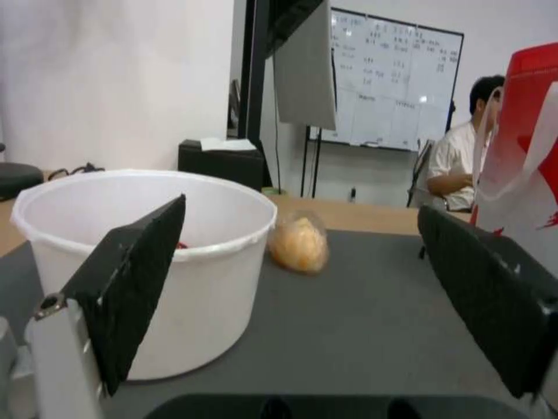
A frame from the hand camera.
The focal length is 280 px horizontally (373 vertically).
The distance from the camera to the surface at (x=378, y=324) comes out to thirty-four centimetres.
The distance from the camera to the surface at (x=308, y=321) is thirty-two centimetres.
The range from the camera to the surface at (x=224, y=226) is thirty-seven centimetres.
Comparing the surface at (x=447, y=33) with the surface at (x=106, y=20), the nearer to the camera is the surface at (x=106, y=20).
The estimated depth of the surface at (x=537, y=344) from the camera is seven centimetres.
The distance between the lens and the surface at (x=290, y=29) is one hundred four centimetres.
Measured in 3D, the distance from the surface at (x=224, y=226) to the surface at (x=378, y=324) is twenty-one centimetres.
